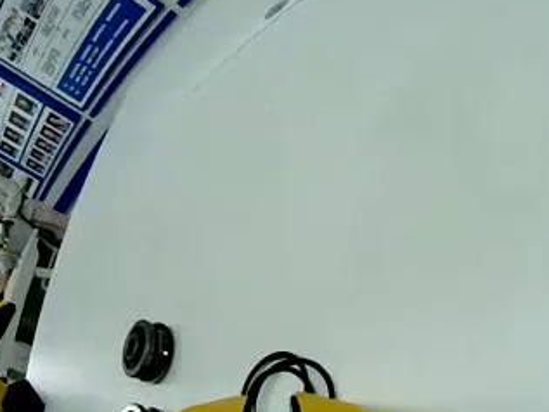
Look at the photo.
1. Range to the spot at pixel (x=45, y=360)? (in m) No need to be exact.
The spot at pixel (x=45, y=360) sits 0.47 m from the camera.
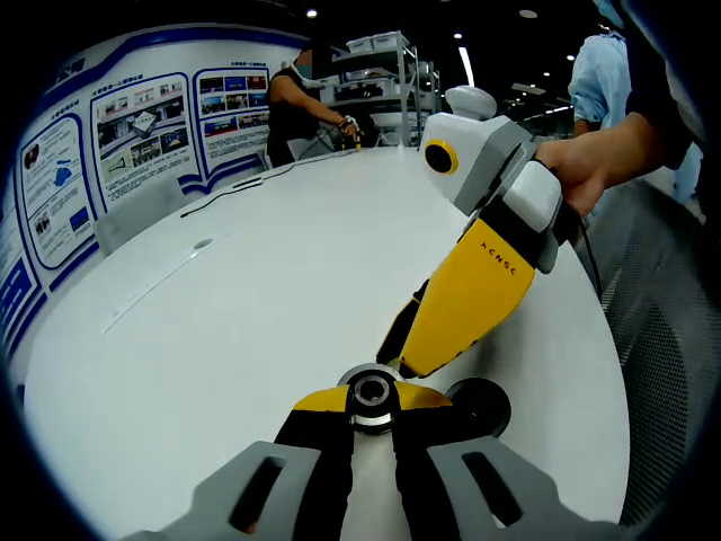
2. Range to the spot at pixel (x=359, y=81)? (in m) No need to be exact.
The spot at pixel (x=359, y=81) sits 1.80 m from the camera.
